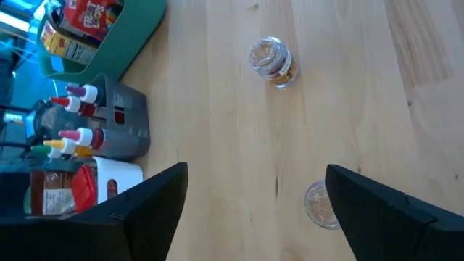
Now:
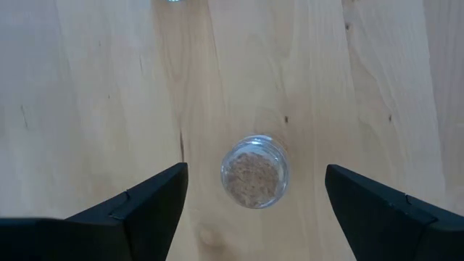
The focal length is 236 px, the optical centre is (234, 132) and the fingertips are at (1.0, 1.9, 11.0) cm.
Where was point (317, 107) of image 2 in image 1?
[386, 163]
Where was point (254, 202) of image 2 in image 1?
[327, 221]
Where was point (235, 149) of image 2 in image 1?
[316, 183]
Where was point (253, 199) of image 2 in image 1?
[326, 218]
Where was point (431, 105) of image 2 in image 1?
out of view
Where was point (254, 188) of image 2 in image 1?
[327, 211]
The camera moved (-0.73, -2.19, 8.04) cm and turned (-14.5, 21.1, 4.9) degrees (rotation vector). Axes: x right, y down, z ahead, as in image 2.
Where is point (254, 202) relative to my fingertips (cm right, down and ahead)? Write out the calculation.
In image 1: (327, 221)
Lens distortion: small
Without the rotation = (327, 221) rotated by (14.5, -21.1, -4.9) degrees = (237, 150)
Parallax in y = 150 - 202 = -52 px
Pixels from centre = 150 - 132 = 18 px
Depth = (focal length * move down - pixels from centre * move ahead) / parallax = (236 * (-2.19) - 18 * 8.04) / (-52) = (-516.84 - 144.72) / (-52) = -661.56 / (-52) = 12.7 cm
Right of the camera = (x - centre x) * depth / focal length = (254 - 234) * 12.7 / 236 = 1.1 cm
Down from the camera = (y - centre y) * depth / focal length = (202 - 132) * 12.7 / 236 = 3.8 cm
From the fingertips = (right, down, depth) - fingertips = (1.1, 3.8, 12.7) - (1.0, 1.9, 11.0) = (0.1, 1.9, 1.7) cm
Between the fingers? no
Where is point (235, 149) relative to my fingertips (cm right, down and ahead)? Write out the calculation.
In image 1: (316, 183)
Lens distortion: small
Without the rotation = (316, 183) rotated by (14.5, -21.1, -4.9) degrees = (226, 118)
Parallax in y = 118 - 149 = -31 px
Pixels from centre = 118 - 132 = -14 px
Depth = (focal length * move down - pixels from centre * move ahead) / parallax = (236 * (-2.19) - (-14) * 8.04) / (-31) = (-516.84 - (-112.56)) / (-31) = -404.28 / (-31) = 13.0 cm
Right of the camera = (x - centre x) * depth / focal length = (235 - 234) * 13.0 / 236 = 0.1 cm
Down from the camera = (y - centre y) * depth / focal length = (149 - 132) * 13.0 / 236 = 0.9 cm
From the fingertips = (right, down, depth) - fingertips = (0.1, 0.9, 13.0) - (1.0, 1.9, 11.0) = (-0.9, -1.0, 2.0) cm
Between the fingers? no
